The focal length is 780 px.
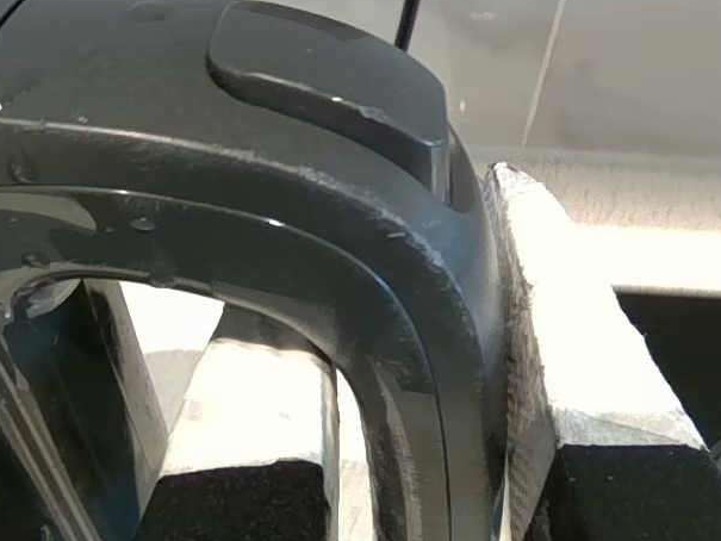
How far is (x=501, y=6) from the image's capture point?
0.390 meters

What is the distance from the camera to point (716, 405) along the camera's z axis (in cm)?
38.8

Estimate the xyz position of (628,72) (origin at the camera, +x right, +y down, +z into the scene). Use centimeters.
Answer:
(14.5, -10.8, 41.9)

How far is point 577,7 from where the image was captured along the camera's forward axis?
1.285 feet

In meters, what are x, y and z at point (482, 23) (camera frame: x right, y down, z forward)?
(0.063, -0.128, 0.396)

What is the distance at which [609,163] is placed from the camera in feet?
1.514

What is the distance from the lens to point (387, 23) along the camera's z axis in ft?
1.285

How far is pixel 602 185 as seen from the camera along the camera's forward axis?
0.464 m

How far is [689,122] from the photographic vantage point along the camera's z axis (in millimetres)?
445

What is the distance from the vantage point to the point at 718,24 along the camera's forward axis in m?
0.401

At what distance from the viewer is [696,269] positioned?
0.457 metres

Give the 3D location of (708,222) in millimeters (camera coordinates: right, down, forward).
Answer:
(210, -30, 471)
